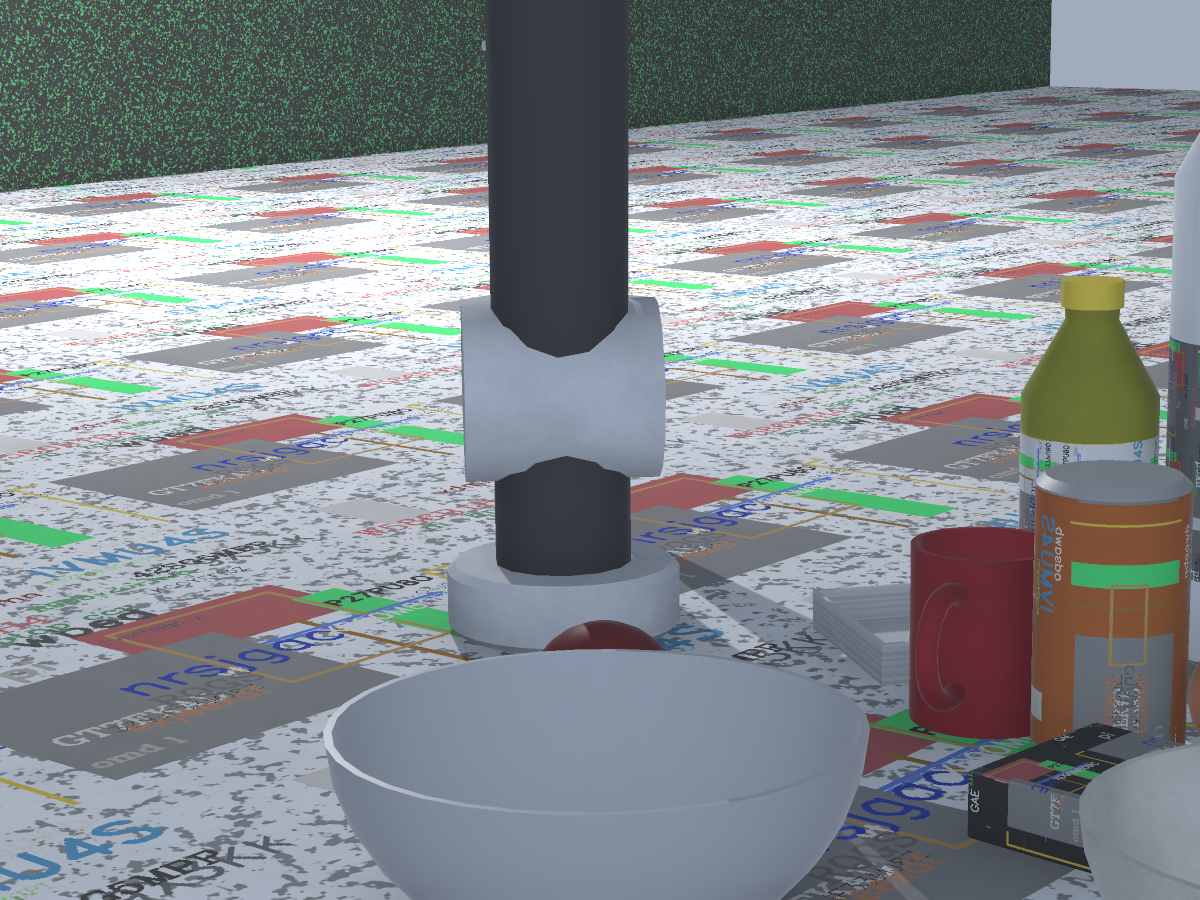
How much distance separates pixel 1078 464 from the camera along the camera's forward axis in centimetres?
109.3

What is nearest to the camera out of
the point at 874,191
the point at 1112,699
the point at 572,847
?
the point at 572,847

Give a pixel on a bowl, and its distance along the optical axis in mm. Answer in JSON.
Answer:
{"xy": [597, 762], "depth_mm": 985}

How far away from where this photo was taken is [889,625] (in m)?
1.29

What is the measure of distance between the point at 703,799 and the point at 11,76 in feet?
9.79

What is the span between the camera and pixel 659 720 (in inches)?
38.85

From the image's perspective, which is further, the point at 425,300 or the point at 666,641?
the point at 425,300

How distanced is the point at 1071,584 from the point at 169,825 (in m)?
0.39

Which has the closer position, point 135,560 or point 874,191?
point 135,560

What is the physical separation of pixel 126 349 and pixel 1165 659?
1.36 metres

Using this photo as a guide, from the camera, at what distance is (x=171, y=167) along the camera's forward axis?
398.0 centimetres

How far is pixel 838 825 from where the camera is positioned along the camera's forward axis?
0.87 m

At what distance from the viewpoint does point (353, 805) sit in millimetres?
857

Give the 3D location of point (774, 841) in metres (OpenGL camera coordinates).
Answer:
(0.057, -0.129, -0.832)

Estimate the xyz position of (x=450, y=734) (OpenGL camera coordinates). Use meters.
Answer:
(-0.057, -0.109, -0.970)

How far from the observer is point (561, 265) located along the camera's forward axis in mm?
1226

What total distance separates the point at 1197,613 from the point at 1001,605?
0.549 feet

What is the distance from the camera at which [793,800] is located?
0.83 meters
